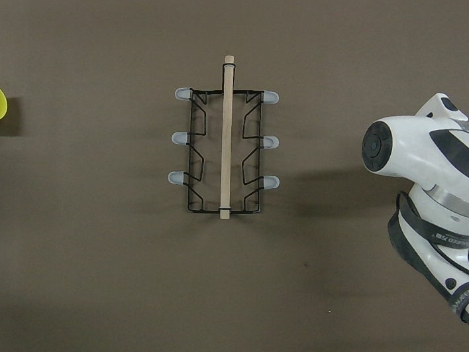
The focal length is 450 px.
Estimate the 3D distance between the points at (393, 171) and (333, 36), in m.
0.387
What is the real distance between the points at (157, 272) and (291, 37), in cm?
51.3
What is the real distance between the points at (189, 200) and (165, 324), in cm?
22.6
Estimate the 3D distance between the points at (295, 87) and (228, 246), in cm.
32.8
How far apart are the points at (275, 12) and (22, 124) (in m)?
0.529
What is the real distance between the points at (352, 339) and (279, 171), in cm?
32.8
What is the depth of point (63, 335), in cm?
81.8
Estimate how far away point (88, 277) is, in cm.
83.5
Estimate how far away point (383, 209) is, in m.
0.845
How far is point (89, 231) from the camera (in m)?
0.842
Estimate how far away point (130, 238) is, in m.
0.842
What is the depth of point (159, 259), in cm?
84.0
